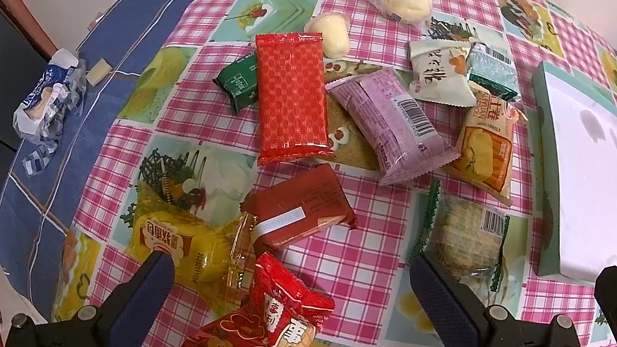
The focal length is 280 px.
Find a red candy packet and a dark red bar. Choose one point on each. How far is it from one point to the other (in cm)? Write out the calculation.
Red candy packet: at (267, 325), depth ~ 12.9 cm
Dark red bar: at (301, 212), depth ~ 18.3 cm
Gap in the image plane ~ 5.6 cm
Depth gap = 18.3 - 12.9 = 5.4 cm
Straight-line distance = sqrt(gap in the image plane**2 + depth gap**2) = sqrt(5.6**2 + 5.4**2) = 7.8 cm
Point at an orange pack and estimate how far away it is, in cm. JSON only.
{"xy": [485, 144], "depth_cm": 17.4}
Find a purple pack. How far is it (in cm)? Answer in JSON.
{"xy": [392, 125], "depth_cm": 18.5}
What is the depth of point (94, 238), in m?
0.22
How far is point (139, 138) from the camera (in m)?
0.26
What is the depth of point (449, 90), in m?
0.20
